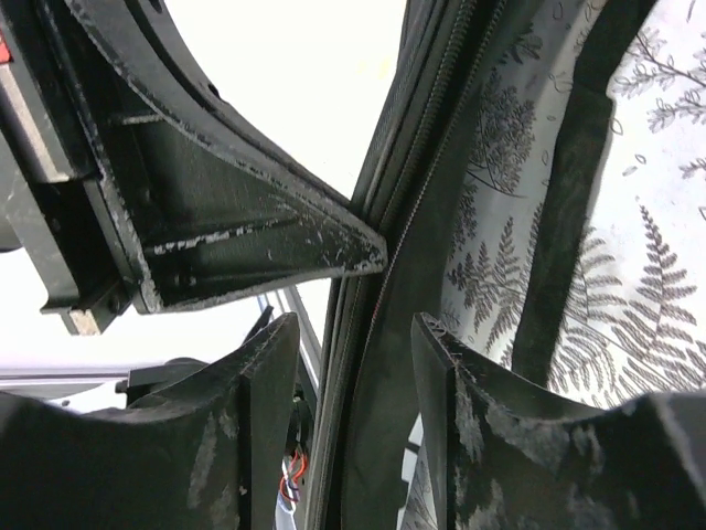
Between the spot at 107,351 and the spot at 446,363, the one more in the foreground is the spot at 446,363.
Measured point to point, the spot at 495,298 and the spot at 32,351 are 68.3 centimetres apart.
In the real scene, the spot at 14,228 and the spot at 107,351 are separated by 63.2 centimetres, point to point.
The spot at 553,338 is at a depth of 18.7 centimetres.
